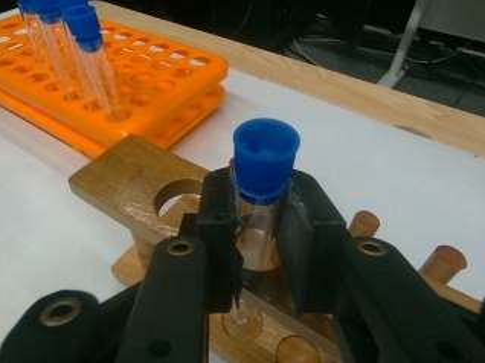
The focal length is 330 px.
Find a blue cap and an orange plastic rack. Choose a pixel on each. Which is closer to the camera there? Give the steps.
Blue cap: at (266, 138), depth ≈ 7.2 cm
Orange plastic rack: at (171, 75), depth ≈ 25.5 cm
Depths: 7.2 < 25.5
Closer to the camera: blue cap
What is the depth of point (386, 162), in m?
0.257
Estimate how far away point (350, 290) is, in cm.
6.7
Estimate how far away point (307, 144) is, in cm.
27.3
